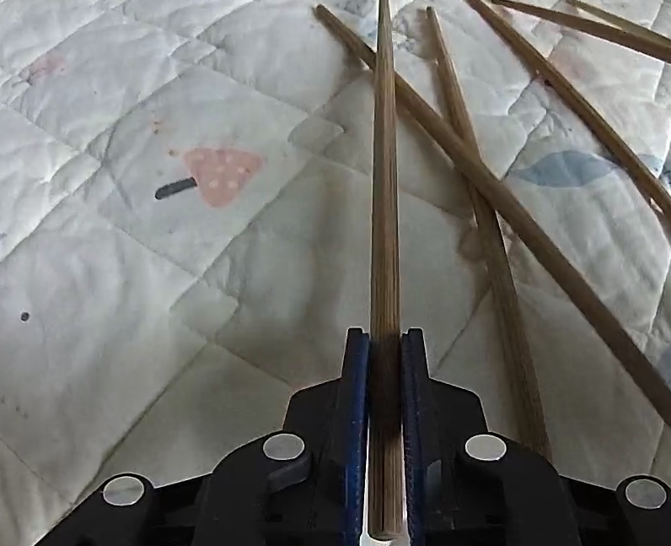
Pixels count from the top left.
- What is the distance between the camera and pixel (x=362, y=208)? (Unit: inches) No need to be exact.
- 7 in
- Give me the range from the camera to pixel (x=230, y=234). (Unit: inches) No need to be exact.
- 6 in
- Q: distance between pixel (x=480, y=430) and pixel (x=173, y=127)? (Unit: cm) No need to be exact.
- 16 cm
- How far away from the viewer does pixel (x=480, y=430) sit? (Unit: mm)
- 87 mm
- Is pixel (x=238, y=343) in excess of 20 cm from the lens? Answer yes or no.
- no
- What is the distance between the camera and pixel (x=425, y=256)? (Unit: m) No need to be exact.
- 0.17 m
